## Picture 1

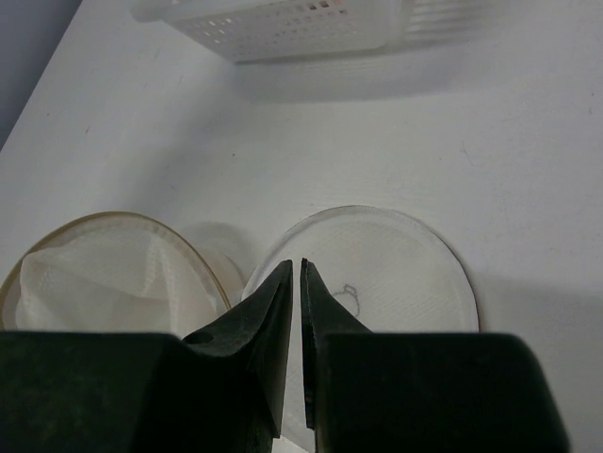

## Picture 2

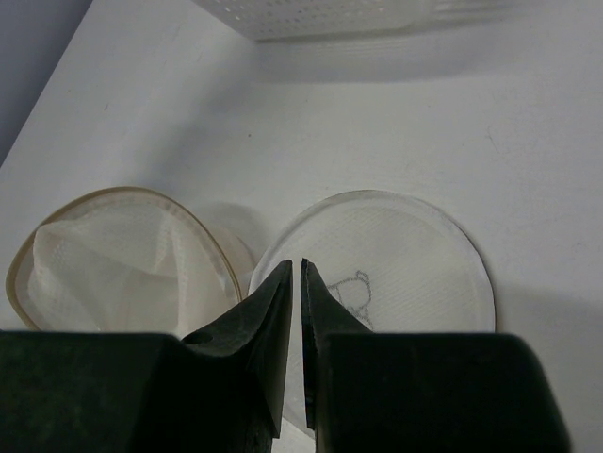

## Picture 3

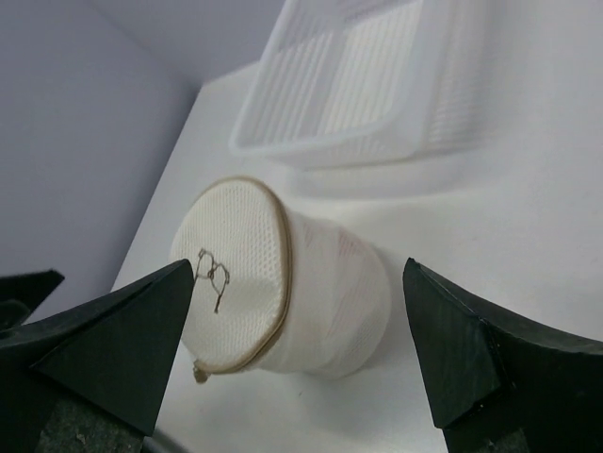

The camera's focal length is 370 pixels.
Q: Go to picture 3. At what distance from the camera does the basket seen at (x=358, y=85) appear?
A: 21.4 inches
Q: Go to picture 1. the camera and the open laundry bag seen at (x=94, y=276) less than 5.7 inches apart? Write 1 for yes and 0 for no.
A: 0
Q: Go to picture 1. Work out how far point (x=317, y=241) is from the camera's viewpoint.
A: 11.5 inches
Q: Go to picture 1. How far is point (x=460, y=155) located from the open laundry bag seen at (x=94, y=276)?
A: 11.6 inches
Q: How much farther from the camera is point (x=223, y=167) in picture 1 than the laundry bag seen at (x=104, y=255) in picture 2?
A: 3.1 inches
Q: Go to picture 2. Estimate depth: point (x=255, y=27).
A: 14.4 inches
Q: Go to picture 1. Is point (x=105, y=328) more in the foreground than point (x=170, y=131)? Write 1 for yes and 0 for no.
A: 1
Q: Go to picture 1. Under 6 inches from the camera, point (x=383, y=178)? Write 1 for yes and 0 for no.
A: 0
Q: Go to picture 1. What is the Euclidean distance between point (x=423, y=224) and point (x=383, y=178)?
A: 1.9 inches
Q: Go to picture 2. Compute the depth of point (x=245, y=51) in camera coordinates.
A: 16.2 inches
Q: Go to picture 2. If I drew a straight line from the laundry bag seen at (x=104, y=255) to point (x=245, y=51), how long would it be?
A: 10.4 inches
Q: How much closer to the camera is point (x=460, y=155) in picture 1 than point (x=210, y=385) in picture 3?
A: 8.3 inches
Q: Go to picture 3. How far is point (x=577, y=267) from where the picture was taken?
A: 11.4 inches
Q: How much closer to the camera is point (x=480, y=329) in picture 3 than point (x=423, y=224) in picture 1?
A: 7.1 inches
